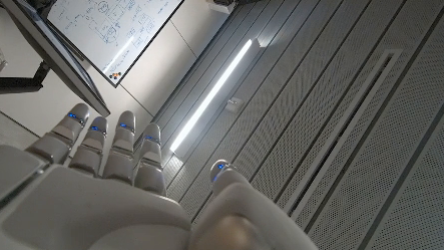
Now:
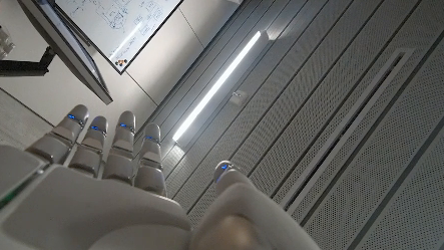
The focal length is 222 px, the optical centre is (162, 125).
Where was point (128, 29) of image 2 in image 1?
[121, 42]
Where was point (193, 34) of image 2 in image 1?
[186, 45]
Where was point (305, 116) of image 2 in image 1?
[301, 120]
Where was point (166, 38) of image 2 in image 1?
[159, 50]
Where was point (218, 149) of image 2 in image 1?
[218, 156]
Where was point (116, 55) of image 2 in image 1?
[110, 68]
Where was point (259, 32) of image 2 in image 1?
[250, 40]
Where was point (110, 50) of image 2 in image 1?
[104, 64]
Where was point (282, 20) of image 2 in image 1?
[271, 28]
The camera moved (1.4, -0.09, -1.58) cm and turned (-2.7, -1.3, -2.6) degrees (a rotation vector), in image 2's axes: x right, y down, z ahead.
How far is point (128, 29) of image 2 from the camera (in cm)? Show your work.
Match in image 1: (121, 42)
Lens distortion: small, but non-square pixels can throw off triangulation
Depth by eye ≈ 200.4 cm
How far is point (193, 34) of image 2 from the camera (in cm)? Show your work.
Match in image 1: (186, 45)
Lens distortion: small, but non-square pixels can throw off triangulation
Depth by eye ≈ 243.6 cm
